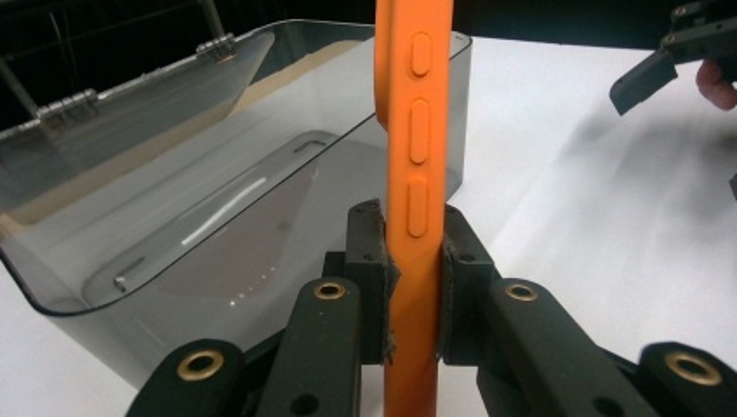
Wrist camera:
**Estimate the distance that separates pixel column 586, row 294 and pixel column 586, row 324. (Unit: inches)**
0.7 in

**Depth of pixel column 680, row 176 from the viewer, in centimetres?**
25.3 cm

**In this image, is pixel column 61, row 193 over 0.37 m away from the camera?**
no

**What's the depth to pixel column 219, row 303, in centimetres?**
12.4 cm

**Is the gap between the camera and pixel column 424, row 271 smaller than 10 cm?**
yes

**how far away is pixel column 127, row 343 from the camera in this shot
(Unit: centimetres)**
10.5 cm

